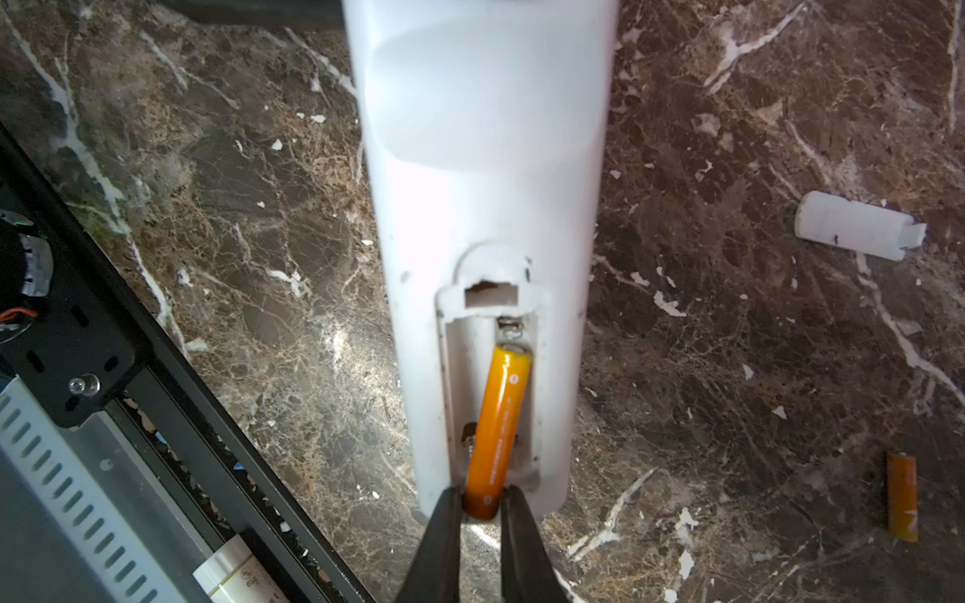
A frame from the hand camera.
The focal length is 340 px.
The span of the orange battery at <510, 365> from edge to edge is 1.0 cm.
A ruler laid along the orange battery at <510, 365> would read about 4.5 cm.
The distance between the lens and the orange battery at <510, 365> is 8.4 cm.
